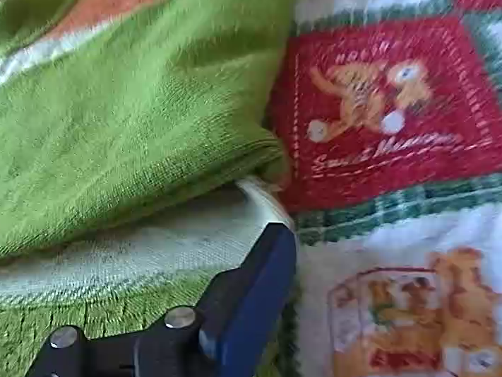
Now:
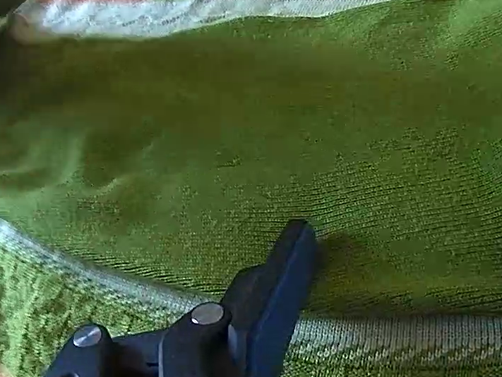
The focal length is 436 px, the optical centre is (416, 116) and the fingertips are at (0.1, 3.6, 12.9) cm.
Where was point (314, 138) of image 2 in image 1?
[65, 139]
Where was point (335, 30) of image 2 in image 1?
[80, 55]
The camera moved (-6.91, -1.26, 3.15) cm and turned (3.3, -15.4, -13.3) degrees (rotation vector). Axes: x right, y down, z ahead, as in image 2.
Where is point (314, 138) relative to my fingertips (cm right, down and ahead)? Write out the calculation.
In image 1: (65, 139)
Lens distortion: too large to triangulate
Depth ≈ 13.9 cm
Right of the camera = (x − centre x) × depth ÷ focal length = (314 − 416) × 13.9 ÷ 436 = -3.3 cm
Down from the camera = (y − centre y) × depth ÷ focal length = (138 − 116) × 13.9 ÷ 436 = 0.7 cm
From the fingertips = (right, down, depth) − fingertips = (-3.3, 0.7, 13.9) − (0.1, 3.6, 12.9) = (-3.4, -2.9, 1.0) cm
Between the fingers? no
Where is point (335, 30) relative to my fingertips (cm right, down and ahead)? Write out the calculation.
In image 1: (80, 55)
Lens distortion: too large to triangulate
Depth ≈ 18.0 cm
Right of the camera = (x − centre x) × depth ÷ focal length = (335 − 416) × 18.0 ÷ 436 = -3.3 cm
Down from the camera = (y − centre y) × depth ÷ focal length = (30 − 116) × 18.0 ÷ 436 = -3.6 cm
From the fingertips = (right, down, depth) − fingertips = (-3.3, -3.6, 18.0) − (0.1, 3.6, 12.9) = (-3.4, -7.2, 5.1) cm
Between the fingers? no
